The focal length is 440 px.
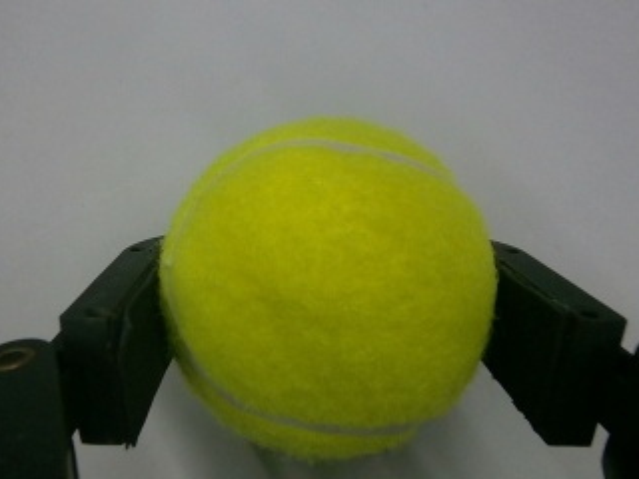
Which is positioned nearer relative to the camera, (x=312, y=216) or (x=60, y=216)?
(x=312, y=216)

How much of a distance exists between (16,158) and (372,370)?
137mm

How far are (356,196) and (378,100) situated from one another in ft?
0.342

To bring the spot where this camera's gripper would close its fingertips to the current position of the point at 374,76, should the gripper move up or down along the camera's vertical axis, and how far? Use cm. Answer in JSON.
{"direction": "up", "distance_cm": 6.2}

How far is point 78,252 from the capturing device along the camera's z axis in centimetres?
12.3

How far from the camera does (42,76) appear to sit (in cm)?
14.2

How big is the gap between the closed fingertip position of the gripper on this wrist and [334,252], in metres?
0.062

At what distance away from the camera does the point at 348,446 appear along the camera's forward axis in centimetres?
6.1

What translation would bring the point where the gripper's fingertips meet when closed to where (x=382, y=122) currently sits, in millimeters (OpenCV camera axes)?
(21, -45, 32)

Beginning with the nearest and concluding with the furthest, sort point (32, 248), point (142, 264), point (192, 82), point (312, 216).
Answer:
point (312, 216), point (142, 264), point (32, 248), point (192, 82)

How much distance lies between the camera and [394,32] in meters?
0.158

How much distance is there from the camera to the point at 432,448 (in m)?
0.113

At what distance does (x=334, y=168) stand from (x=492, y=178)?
100 mm

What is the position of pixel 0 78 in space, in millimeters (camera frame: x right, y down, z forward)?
(-111, -56, 141)

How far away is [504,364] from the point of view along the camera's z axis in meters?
0.085

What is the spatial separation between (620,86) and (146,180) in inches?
6.36

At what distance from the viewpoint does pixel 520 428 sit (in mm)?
117

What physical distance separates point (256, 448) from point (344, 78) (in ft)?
0.388

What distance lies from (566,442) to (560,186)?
9.1cm

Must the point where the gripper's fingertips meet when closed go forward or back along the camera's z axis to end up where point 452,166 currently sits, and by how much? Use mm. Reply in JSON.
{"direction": "forward", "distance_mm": 29}

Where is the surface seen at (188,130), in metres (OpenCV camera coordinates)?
(-0.043, -0.036, 0.139)

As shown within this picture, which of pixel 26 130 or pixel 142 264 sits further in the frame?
pixel 26 130

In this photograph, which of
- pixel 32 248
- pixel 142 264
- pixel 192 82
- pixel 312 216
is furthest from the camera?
pixel 192 82

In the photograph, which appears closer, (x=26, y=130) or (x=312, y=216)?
(x=312, y=216)

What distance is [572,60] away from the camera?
0.159 metres

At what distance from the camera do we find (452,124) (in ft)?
0.481

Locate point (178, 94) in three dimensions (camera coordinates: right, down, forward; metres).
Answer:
(-0.048, -0.049, 0.143)
